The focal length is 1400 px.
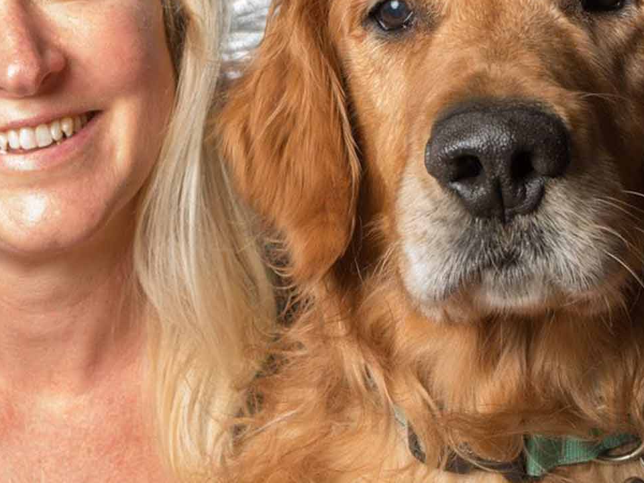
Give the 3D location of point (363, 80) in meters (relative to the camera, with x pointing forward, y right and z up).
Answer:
(1.41, 0.04, 0.16)

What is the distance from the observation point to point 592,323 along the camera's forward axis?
1.31 metres

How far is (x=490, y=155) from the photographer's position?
1.15m

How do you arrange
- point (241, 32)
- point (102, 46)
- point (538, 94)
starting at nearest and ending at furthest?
point (538, 94) < point (102, 46) < point (241, 32)

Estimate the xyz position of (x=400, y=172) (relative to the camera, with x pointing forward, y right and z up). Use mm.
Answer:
(1332, 73, 66)

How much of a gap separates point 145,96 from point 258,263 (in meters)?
0.26

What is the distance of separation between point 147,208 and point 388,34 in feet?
1.34

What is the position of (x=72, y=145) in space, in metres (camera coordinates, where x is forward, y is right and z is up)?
(1.49, -0.27, 0.10)

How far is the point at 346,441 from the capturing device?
4.47ft

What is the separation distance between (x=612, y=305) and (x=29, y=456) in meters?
0.74

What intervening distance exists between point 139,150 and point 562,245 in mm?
558

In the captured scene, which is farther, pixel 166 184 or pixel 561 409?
pixel 166 184

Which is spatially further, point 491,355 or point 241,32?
point 241,32

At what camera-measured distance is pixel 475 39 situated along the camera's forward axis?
1.28 metres

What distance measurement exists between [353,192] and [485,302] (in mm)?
200

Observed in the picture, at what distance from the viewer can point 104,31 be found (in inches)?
58.3

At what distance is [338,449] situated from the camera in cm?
137

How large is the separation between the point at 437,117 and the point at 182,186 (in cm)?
51

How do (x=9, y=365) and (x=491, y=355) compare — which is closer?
(x=491, y=355)

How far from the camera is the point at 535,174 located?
1.17 m

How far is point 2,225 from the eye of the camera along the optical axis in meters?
1.49

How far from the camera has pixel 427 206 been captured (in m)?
1.21

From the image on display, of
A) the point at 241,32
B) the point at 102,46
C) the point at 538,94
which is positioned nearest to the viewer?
the point at 538,94
